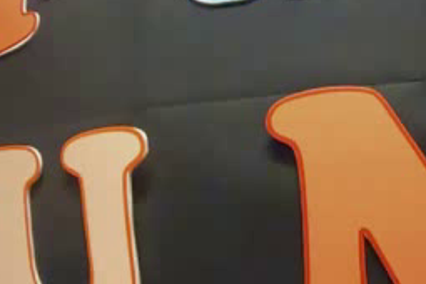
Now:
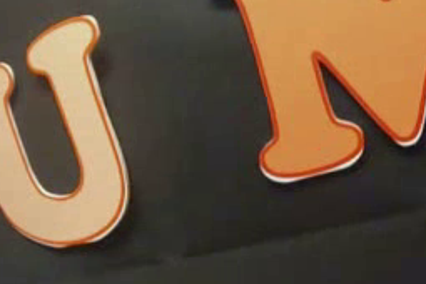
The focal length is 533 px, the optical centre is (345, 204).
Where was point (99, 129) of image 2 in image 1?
[121, 248]
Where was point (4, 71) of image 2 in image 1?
[32, 156]
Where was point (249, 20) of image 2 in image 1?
[305, 181]
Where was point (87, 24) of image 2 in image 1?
[136, 137]
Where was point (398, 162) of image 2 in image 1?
out of view
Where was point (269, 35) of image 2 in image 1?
[321, 201]
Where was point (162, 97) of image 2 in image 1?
[195, 232]
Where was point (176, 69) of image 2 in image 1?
[217, 207]
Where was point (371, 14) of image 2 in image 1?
out of view
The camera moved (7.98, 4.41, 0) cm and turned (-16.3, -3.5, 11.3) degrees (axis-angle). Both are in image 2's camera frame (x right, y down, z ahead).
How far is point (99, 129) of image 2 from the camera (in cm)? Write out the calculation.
Same point in image 1: (121, 248)
Lens distortion: too large to triangulate
Depth ~ 66.6 cm
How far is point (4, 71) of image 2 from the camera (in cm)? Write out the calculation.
Same point in image 1: (32, 156)
Lens distortion: too large to triangulate
Depth ~ 65.7 cm
